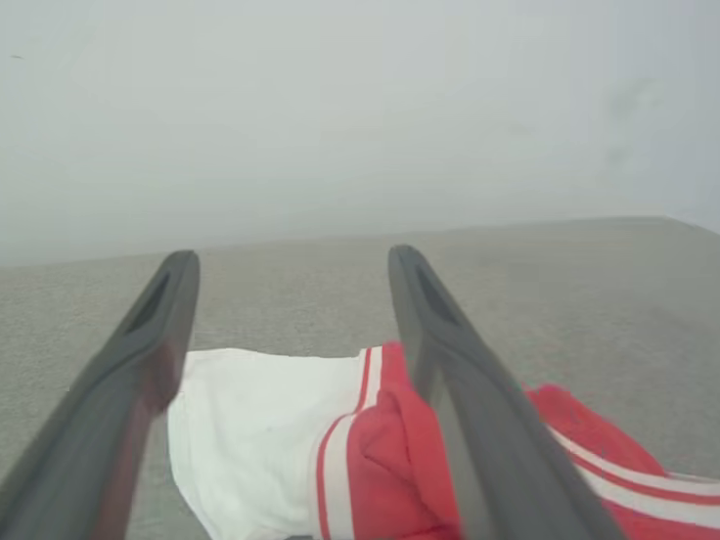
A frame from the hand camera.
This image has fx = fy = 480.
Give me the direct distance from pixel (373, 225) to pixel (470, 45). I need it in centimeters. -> 28.0
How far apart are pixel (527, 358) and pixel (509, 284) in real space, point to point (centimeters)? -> 10.1
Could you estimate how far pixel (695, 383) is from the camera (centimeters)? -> 35.8
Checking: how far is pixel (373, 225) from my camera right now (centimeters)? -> 71.6
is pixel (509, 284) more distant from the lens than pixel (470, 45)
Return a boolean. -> False
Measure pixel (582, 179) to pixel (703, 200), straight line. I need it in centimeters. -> 32.4
